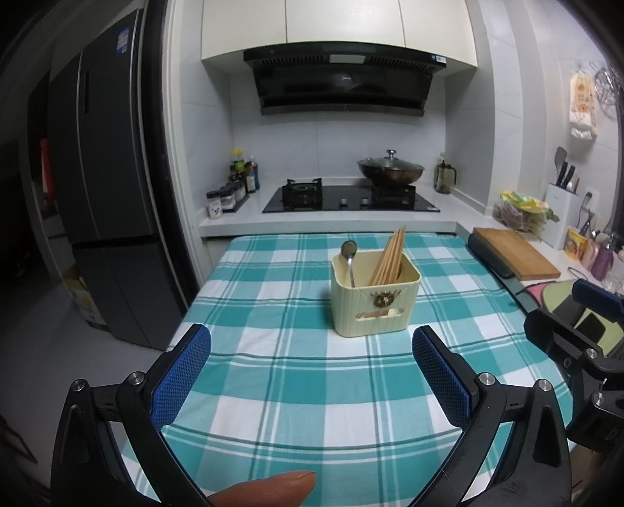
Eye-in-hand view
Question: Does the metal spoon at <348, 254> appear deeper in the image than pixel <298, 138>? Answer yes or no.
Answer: No

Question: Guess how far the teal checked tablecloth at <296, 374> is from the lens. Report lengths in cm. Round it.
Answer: About 39 cm

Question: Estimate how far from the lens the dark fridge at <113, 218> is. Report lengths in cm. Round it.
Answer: About 81 cm

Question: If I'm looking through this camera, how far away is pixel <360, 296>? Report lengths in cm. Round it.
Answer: About 40 cm

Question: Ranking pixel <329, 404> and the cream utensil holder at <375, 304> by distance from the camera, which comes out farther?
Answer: The cream utensil holder at <375, 304>

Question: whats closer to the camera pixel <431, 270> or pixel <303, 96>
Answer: Pixel <431, 270>

